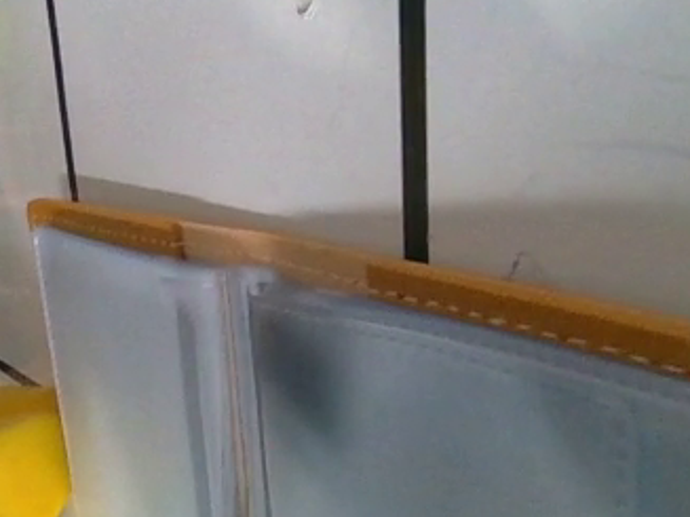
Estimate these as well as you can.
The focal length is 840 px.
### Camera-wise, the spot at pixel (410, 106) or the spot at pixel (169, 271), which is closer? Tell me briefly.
The spot at pixel (410, 106).

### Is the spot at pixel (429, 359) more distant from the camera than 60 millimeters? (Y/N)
Y

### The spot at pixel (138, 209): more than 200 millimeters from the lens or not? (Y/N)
N

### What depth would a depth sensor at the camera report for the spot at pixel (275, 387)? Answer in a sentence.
I'd say 111 millimeters.

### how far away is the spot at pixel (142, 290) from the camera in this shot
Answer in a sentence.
It's 128 millimeters away.

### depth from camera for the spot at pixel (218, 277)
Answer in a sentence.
I'd say 115 millimeters.

